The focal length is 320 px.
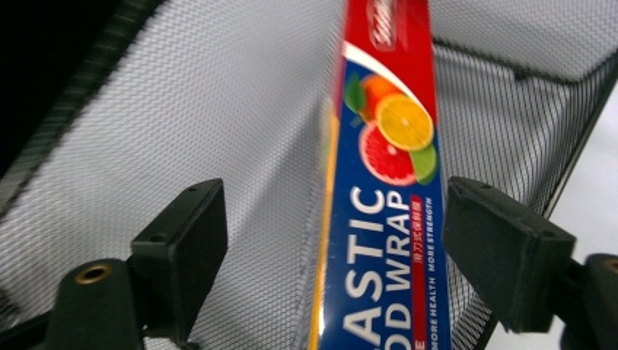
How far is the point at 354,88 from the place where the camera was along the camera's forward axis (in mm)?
157

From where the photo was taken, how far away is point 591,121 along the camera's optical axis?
0.16 metres

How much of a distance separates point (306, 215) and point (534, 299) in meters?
0.18

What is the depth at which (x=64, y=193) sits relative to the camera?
0.31m

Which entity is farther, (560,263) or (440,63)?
(440,63)

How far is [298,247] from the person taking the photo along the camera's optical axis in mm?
236

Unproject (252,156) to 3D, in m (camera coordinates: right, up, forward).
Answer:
(-0.047, 0.015, 0.270)

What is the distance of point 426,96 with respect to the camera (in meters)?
0.16

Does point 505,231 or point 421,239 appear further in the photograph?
point 421,239

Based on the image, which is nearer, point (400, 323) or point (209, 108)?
point (400, 323)

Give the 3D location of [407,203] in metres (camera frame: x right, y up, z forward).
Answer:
(0.042, -0.012, 0.134)

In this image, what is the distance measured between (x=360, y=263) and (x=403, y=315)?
0.02 meters

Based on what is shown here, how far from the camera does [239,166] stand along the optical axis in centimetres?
27.0

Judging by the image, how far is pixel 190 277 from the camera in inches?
2.89

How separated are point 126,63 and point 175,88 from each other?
0.240ft

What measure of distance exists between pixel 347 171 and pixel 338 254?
36 millimetres

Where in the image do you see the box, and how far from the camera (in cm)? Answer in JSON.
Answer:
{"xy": [386, 181], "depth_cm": 13.8}

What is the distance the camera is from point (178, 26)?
327 millimetres
